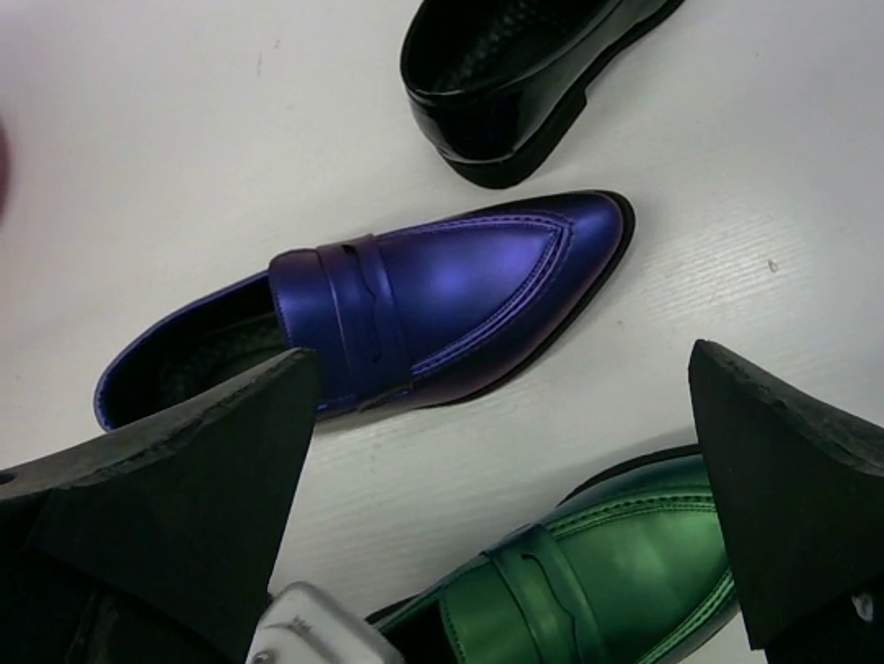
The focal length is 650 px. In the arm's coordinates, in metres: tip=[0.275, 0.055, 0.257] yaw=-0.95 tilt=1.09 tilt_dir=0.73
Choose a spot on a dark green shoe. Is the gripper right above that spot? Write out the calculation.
Dark green shoe: at (617, 578)
Spot straight below the gripper: (608, 389)
Offset right in the image ≈ 0.006 m
Offset up in the image ≈ -0.088 m
Image right, in the arm's axes = (cos(yaw), sin(yaw)) = (cos(-0.95), sin(-0.95)) = (0.582, -0.813)
Image up, in the arm's axes = (-sin(yaw), cos(yaw)) = (0.813, 0.582)
Move = offset right × image right + offset up × image up = 0.006 × (0.582, -0.813) + (-0.088) × (0.813, 0.582) = (-0.068, -0.056) m
New position = tip + move = (0.275, 0.055) + (-0.068, -0.056) = (0.207, -0.001) m
Length of the move = √((-0.068)² + (-0.056)²) = 0.088 m
Lined up (within 0.02 m)? 0.088 ≥ 0.02, so no
